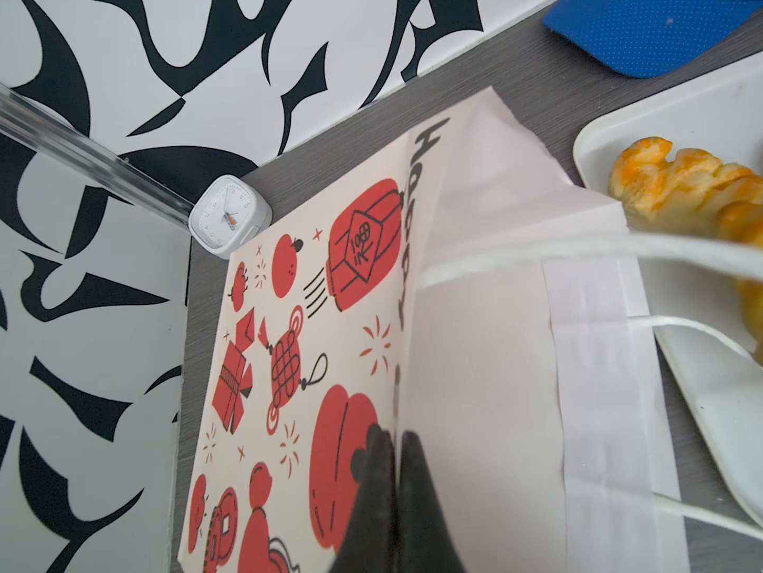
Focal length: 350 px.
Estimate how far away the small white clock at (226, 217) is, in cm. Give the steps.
True size ≈ 9.5 cm
Edges: (200, 244), (254, 190)
Size in pixels = √((254 − 200)² + (244 − 190)²) = 76 px
Distance = focal length × true size / size in pixels = 350 × 9.5 / 76 = 43.8 cm
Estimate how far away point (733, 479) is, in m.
0.214
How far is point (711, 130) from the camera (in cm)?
29.5
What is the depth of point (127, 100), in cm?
44.7
